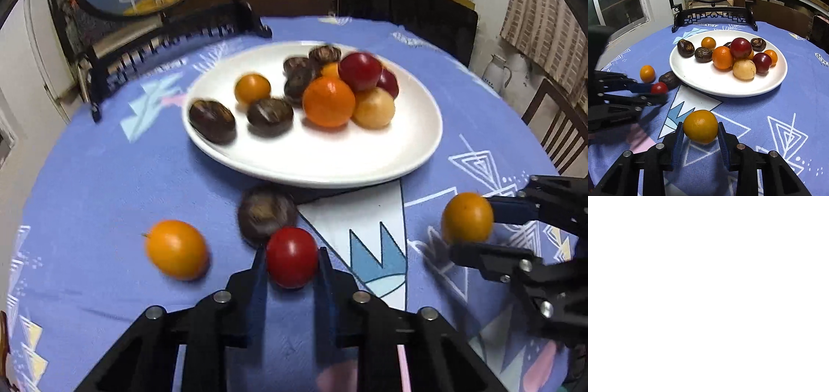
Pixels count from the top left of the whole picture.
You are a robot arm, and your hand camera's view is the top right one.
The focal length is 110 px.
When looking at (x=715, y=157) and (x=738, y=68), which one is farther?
(x=738, y=68)

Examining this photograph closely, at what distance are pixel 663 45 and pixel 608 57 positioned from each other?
1042mm

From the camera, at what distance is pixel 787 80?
199 mm

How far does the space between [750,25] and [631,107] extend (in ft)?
1.897

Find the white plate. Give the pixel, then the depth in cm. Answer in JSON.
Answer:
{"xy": [718, 85], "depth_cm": 19.3}

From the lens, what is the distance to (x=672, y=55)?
220 millimetres

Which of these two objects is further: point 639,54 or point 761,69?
point 639,54

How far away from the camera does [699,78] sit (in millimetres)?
208

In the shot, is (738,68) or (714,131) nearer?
(714,131)

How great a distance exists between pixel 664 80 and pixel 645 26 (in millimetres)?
1313

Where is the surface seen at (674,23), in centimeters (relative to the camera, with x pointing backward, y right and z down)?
(-42.9, -15.4, -35.3)

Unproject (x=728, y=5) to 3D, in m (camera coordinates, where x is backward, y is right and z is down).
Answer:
(-0.901, 0.234, -1.003)

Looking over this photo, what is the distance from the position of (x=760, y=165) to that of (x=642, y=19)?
1.588m

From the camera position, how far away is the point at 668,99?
19.2 cm

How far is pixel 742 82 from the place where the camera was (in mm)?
194

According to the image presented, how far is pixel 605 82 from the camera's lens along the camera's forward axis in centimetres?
11.4

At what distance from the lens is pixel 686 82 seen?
6.41 inches

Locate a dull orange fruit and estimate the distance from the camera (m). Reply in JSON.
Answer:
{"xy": [700, 127], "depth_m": 0.102}

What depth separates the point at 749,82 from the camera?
0.192 metres
